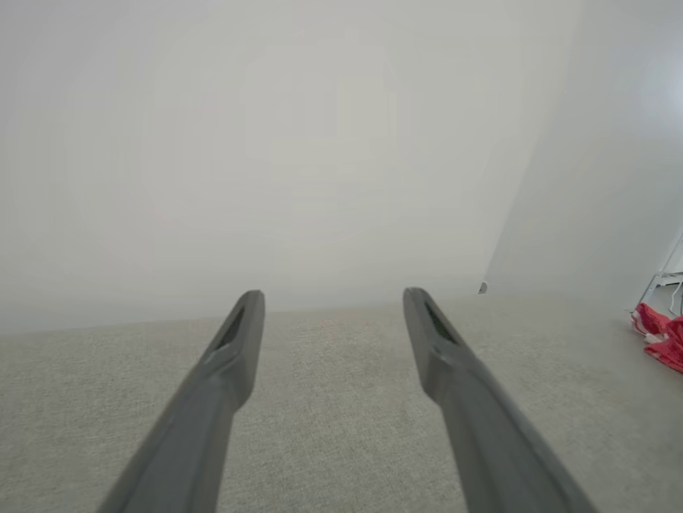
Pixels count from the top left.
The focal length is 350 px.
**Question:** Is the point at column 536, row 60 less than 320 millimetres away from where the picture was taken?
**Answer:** No

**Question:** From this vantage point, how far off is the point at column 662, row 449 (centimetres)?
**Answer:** 26.8 centimetres

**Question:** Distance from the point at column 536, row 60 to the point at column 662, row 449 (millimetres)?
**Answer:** 545 millimetres

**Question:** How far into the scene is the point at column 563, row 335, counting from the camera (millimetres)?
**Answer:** 415 millimetres

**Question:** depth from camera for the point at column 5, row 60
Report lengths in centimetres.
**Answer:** 29.5 centimetres

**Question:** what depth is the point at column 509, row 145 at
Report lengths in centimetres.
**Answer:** 60.5 centimetres

